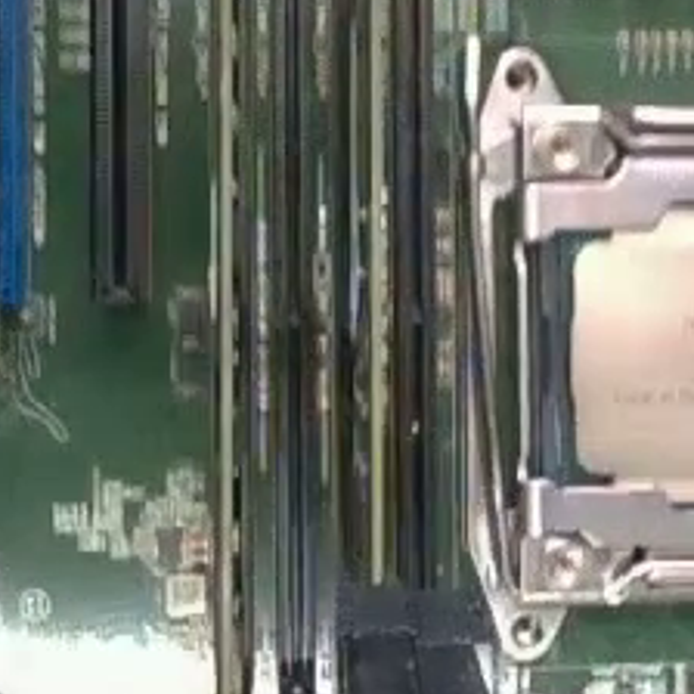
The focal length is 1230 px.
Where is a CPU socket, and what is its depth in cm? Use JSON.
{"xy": [692, 419], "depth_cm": 20.4}
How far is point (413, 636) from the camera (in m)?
0.148
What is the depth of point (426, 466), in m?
0.206
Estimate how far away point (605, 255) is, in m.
0.205
